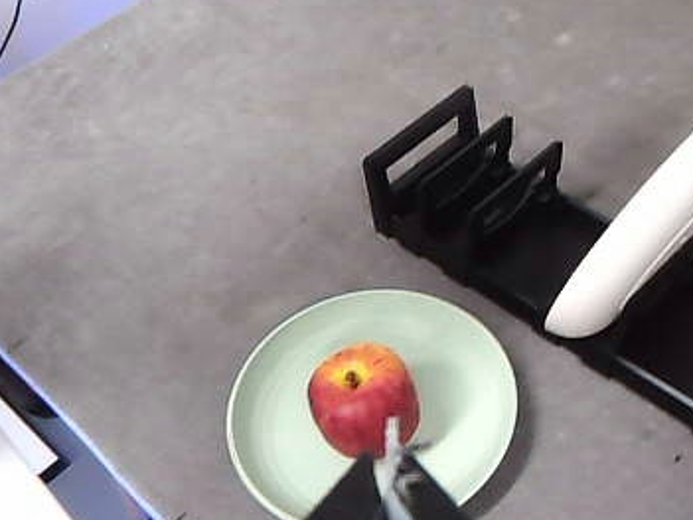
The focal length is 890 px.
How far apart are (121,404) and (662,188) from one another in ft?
1.34

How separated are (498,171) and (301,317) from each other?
8.26 inches

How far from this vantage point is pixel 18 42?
118.9 centimetres

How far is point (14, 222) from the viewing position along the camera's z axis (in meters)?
0.81

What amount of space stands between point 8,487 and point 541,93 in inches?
21.77

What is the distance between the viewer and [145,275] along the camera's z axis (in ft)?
2.44

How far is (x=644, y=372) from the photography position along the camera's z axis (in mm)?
586

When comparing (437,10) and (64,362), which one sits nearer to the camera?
(64,362)

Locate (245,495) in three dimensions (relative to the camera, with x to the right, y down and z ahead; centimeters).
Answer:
(-6.7, 15.8, 59.4)

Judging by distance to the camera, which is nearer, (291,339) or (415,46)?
(291,339)

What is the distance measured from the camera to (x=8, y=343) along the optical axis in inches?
28.11

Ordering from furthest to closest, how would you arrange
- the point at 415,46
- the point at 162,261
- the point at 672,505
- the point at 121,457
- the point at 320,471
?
the point at 415,46 → the point at 162,261 → the point at 121,457 → the point at 320,471 → the point at 672,505

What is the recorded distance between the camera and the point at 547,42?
0.87 meters

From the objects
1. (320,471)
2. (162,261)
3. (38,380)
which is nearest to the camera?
(320,471)

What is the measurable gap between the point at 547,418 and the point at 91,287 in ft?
1.26

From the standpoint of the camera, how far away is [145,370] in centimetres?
67.6

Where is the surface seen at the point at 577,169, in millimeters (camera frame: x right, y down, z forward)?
(195, -77, 749)

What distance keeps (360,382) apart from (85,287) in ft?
0.96

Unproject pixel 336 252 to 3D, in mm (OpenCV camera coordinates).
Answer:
(-8, -6, 729)

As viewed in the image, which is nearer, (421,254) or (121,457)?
(121,457)

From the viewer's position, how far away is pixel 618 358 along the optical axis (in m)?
0.59

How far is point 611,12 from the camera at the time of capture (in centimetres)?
88.4

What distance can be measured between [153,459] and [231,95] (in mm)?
399
